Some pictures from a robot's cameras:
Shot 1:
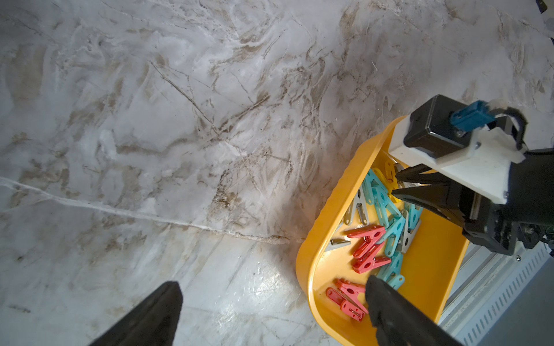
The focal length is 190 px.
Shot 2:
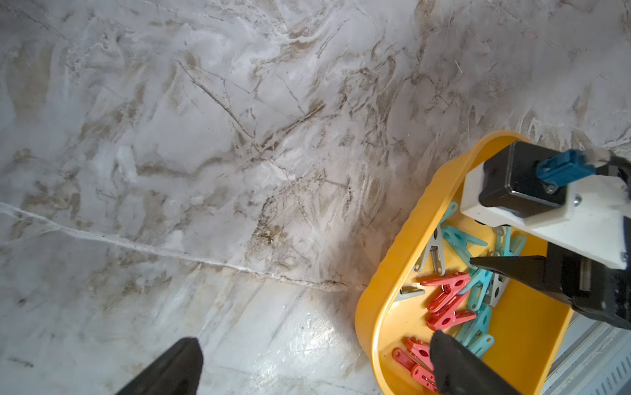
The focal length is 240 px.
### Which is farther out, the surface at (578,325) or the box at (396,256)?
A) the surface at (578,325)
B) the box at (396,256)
A

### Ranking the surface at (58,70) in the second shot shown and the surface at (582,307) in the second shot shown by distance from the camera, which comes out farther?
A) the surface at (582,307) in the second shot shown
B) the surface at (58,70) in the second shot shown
B

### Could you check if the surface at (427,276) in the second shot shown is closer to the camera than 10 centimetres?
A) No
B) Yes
A

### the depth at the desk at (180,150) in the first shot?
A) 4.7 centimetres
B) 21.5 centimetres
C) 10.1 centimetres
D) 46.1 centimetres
B

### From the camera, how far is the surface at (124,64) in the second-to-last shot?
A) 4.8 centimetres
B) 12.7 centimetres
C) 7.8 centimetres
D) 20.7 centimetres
D

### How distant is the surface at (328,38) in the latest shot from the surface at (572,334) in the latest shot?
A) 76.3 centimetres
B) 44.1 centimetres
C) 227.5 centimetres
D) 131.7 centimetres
B

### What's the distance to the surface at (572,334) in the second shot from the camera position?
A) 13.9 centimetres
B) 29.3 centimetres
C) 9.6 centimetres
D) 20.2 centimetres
B

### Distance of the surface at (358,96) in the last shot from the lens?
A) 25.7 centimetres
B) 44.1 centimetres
A

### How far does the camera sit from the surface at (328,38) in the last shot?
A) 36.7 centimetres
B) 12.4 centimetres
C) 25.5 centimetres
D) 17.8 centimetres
C

